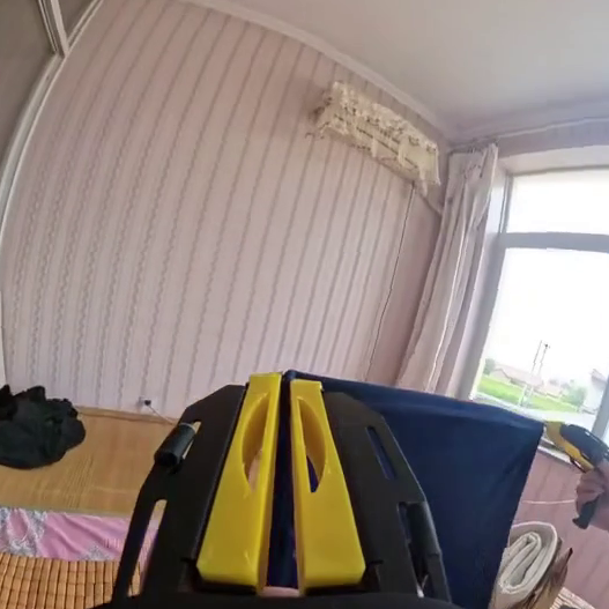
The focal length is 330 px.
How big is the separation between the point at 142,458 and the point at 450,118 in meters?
2.655

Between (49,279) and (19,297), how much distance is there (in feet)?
0.565

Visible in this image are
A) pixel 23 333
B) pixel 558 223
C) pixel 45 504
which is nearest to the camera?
pixel 45 504

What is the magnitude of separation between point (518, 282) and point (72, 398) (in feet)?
8.359

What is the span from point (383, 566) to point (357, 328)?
1.884 metres

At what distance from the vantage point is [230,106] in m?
1.507

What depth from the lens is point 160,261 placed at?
1.433m

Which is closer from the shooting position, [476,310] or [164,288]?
[164,288]

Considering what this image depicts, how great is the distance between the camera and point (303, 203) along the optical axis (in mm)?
1708

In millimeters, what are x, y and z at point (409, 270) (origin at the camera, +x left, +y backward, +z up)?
(-667, -2035, 228)

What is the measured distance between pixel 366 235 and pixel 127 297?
1.322 metres

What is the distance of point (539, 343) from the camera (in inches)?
61.15

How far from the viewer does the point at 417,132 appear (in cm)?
178.3

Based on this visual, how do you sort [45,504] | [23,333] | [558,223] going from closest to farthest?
[45,504], [23,333], [558,223]

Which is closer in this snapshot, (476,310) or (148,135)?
(148,135)

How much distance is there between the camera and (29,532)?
47.7cm

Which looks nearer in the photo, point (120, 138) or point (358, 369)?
point (120, 138)

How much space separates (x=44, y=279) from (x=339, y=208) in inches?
59.97

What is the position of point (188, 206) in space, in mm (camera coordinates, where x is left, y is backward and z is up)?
(536, -1472, 481)

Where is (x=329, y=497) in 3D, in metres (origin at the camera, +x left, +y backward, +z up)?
(-0.006, -0.067, -0.045)

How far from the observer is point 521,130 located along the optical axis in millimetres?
1743

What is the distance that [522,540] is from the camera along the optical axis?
1.871 feet

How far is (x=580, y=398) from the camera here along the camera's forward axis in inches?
48.63
